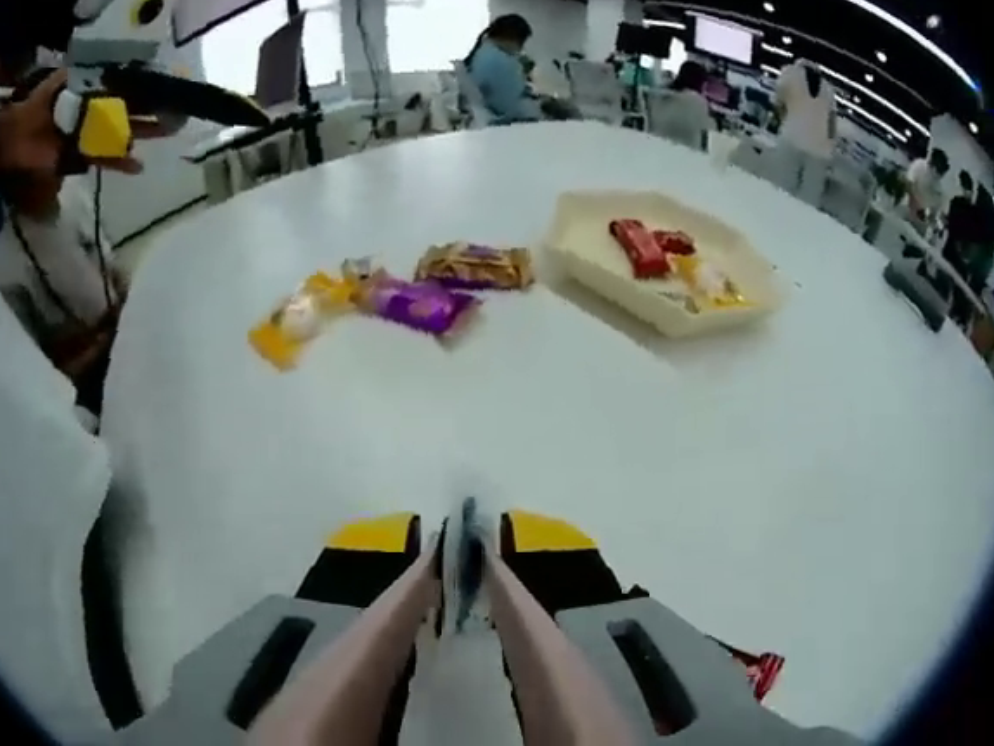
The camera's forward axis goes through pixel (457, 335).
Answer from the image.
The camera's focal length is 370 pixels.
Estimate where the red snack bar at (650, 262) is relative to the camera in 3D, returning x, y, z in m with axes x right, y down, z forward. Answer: (0.146, -0.062, 0.253)
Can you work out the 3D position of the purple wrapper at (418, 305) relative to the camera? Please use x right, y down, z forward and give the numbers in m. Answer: (-0.026, -0.023, 0.223)
